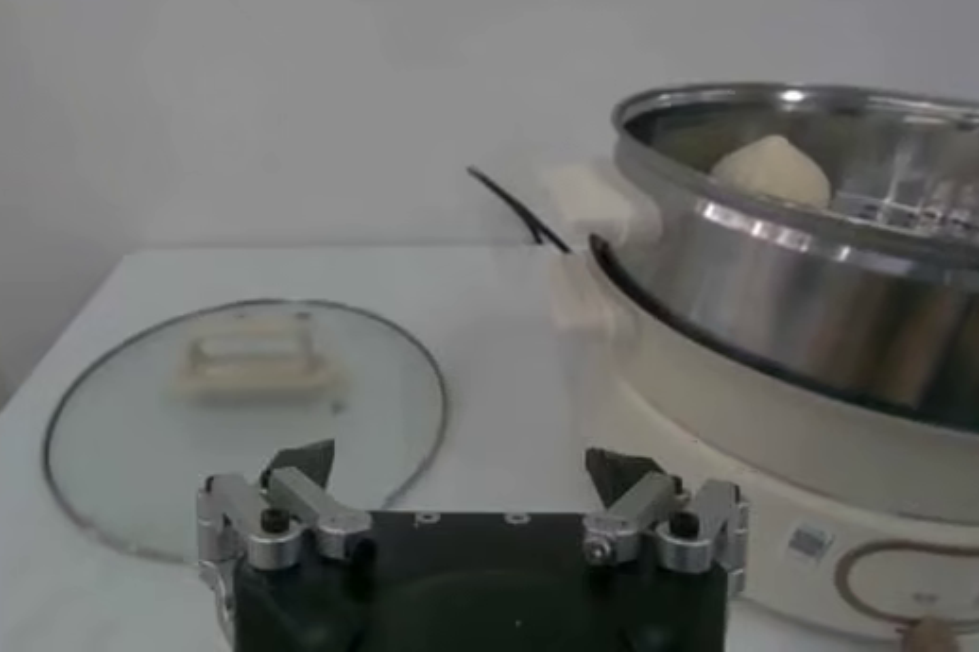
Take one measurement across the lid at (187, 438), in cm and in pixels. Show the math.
Physical size ≈ 26.8 cm
Edge pixels: (48, 479), (437, 366)
Size in the image = √((437 − 48)² + (479 − 366)²) = 405 px
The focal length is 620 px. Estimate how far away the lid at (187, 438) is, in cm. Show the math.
Distance from the camera = focal length × physical size / size in the image = 620 × 26.8 / 405 = 41.0 cm
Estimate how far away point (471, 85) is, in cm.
58.9
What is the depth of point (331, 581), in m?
0.138
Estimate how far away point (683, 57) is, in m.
0.584
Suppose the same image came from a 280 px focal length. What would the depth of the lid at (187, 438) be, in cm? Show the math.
Distance from the camera = focal length × physical size / size in the image = 280 × 26.8 / 405 = 18.5 cm
